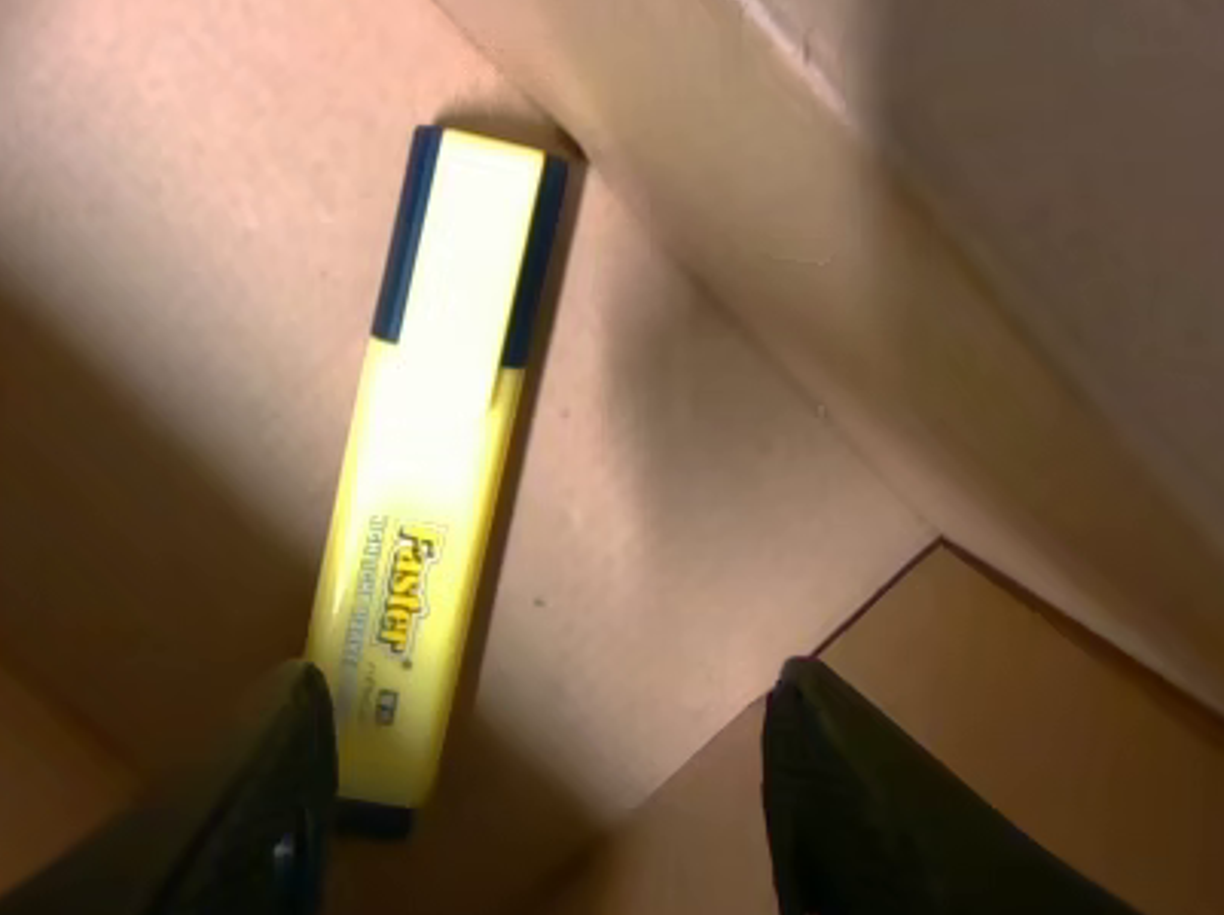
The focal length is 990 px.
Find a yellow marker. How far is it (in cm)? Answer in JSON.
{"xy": [480, 184], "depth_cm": 14.5}
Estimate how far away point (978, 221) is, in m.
0.066
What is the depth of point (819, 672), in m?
0.091
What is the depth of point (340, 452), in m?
0.165
